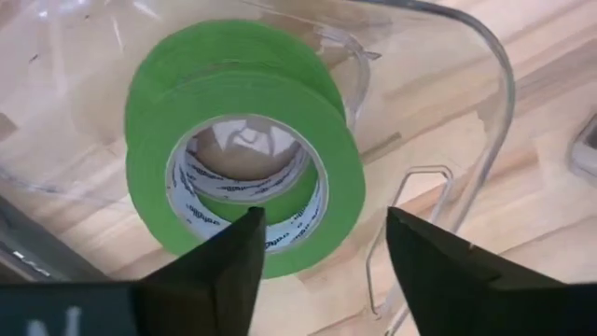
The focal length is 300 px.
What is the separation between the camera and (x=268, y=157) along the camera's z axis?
18.9cm

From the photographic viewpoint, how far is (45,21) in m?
0.161

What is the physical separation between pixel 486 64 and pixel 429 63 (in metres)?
0.036

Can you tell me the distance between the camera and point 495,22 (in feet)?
0.569

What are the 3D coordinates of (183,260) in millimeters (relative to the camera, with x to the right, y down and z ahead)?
(-26, 20, 67)

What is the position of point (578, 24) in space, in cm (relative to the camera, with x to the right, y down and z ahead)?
(16.3, -8.6, 17.6)

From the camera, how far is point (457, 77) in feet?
0.613

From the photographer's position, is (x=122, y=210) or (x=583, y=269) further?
(x=583, y=269)

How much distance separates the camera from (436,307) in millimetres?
75

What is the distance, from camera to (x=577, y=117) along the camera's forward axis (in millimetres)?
202

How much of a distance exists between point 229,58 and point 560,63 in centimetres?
20.0

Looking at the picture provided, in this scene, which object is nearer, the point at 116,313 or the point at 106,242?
the point at 116,313

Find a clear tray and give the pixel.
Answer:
(494, 85)

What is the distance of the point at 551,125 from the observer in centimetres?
20.4

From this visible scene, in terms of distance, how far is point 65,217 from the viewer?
21.8cm

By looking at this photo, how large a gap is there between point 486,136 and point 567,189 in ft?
0.290

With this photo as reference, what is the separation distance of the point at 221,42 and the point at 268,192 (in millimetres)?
87

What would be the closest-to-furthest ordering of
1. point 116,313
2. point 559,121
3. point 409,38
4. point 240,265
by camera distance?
point 116,313 → point 240,265 → point 409,38 → point 559,121
